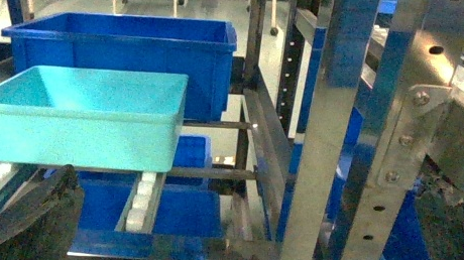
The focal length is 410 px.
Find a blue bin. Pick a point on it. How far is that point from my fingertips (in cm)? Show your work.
Where the fingertips would meet: at (247, 180), depth ≈ 10.1 cm
Blue bin: at (200, 59), depth ≈ 84.6 cm
Ahead = object depth - fingertip depth = 84.6 - 10.1 = 74.5 cm
Right of the fingertips ≈ -3.2 cm
Down from the fingertips ≈ -8.2 cm
Distance = sqrt(ahead^2 + right^2 + down^2) = sqrt(74.5^2 + (-3.2)^2 + (-8.2)^2) = 75.0 cm
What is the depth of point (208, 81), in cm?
86.1
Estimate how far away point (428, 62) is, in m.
0.372
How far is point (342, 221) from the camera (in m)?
0.508
